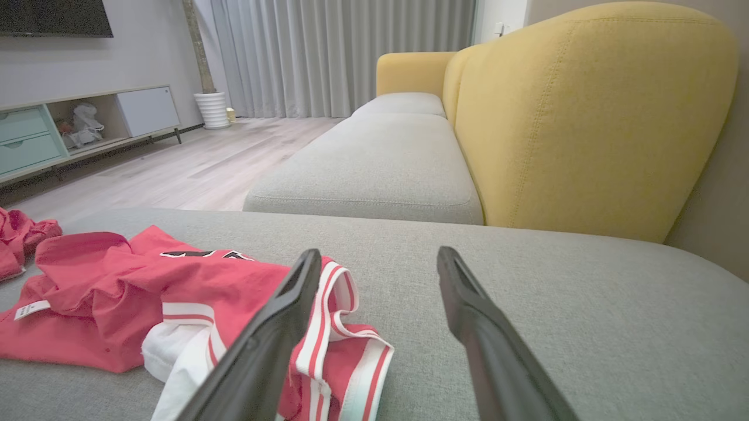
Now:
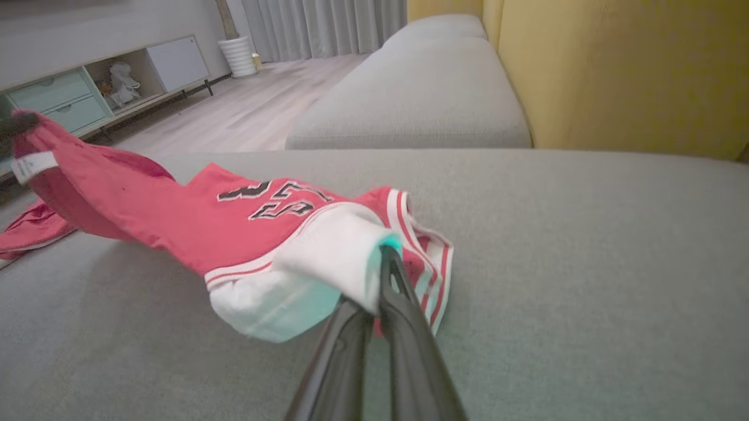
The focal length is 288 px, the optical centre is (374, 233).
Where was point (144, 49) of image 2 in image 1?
[114, 94]
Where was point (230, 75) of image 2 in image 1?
[202, 125]
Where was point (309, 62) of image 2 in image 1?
[283, 121]
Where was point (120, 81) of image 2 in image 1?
[83, 122]
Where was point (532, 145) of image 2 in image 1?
[484, 218]
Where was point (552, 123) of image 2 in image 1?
[500, 201]
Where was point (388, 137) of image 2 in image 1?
[348, 203]
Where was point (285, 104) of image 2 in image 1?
[254, 158]
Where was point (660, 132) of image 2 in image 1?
[595, 214]
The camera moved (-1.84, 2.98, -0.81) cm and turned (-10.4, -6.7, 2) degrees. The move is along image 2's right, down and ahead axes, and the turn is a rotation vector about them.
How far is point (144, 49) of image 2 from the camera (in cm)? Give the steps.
Match in image 1: (114, 94)
Lens distortion: too large to triangulate
Estimated depth ≈ 201.1 cm
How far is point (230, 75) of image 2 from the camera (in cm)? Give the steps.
Match in image 1: (202, 125)
Lens distortion: small
With the camera's turn undone = (202, 125) rotated by (10.4, 6.7, -2) degrees = (228, 76)
Shift in x = 228 − 230 = -2 px, too small to triangulate
Estimated depth ≈ 328.7 cm
